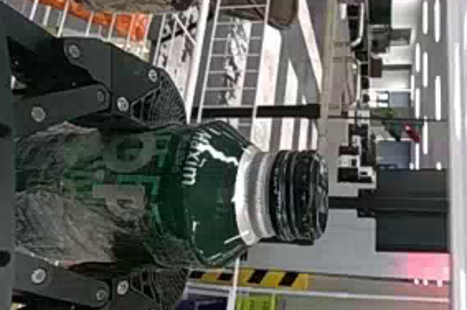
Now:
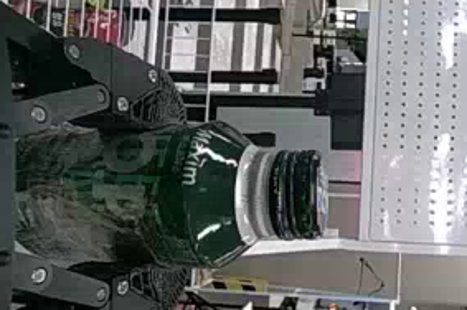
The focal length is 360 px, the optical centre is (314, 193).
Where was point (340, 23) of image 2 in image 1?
[373, 103]
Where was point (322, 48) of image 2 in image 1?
[357, 127]
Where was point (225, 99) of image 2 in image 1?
hidden
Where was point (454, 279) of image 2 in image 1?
out of view
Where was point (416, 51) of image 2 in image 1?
out of view
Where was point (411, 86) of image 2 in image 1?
out of view
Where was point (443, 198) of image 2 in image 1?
out of view
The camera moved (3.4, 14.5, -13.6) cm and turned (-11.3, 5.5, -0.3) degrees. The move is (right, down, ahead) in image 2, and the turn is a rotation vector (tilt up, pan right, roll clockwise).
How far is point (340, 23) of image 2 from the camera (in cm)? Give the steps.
In image 1: (373, 103)
Lens distortion: small
With the camera's turn undone = (373, 103) rotated by (11.3, -5.5, 0.3) degrees = (342, 24)
Disparity in x = 342 - 340 = 2 px, too small to triangulate
Depth ≈ 856.1 cm
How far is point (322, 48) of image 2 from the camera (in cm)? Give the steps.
In image 1: (357, 127)
Lens distortion: small
With the camera's turn undone = (357, 127) rotated by (11.3, -5.5, 0.3) degrees = (324, 51)
Disparity in y = 51 - 48 = 3 px, too small to triangulate
Depth ≈ 828.6 cm
